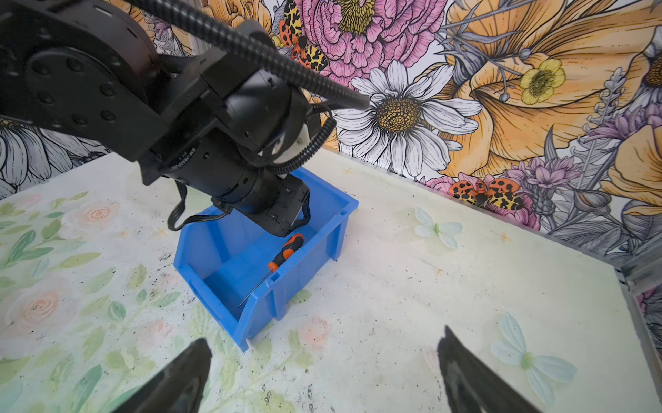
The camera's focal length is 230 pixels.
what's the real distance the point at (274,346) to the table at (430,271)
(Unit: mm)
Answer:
about 290 mm
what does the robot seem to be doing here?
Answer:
picking up or placing a tool in a bin
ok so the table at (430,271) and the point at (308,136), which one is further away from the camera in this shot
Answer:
the table at (430,271)
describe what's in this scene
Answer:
a black robot arm with thick cables reaches over a blue plastic bin that has an orange and black handled tool in it. the bin sits on a pale surface printed with leaves, flowers and dragonflies. behind it is a backdrop covered in big colourful flowers and butterflies.
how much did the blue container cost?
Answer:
can't tell from the photo
